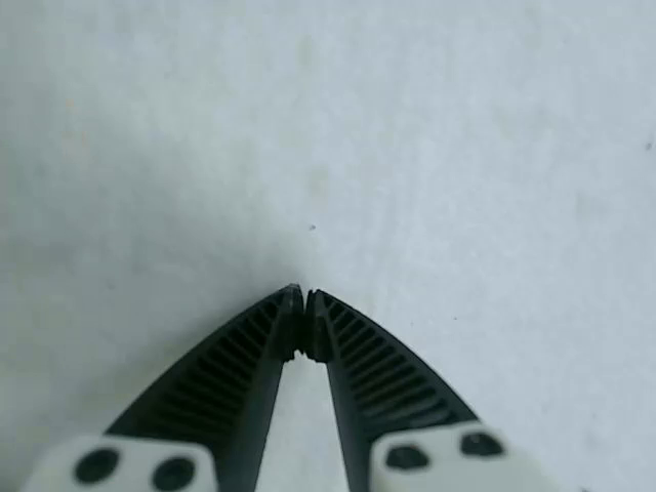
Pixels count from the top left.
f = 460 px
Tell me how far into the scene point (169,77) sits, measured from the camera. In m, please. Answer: ~0.133 m
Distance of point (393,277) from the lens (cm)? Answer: ~16.2 cm
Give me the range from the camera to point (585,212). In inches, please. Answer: ~7.3 in
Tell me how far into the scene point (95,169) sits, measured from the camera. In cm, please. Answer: ~12.9 cm
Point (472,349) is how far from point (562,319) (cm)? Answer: ~4.4 cm
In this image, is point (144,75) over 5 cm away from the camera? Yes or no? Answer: Yes
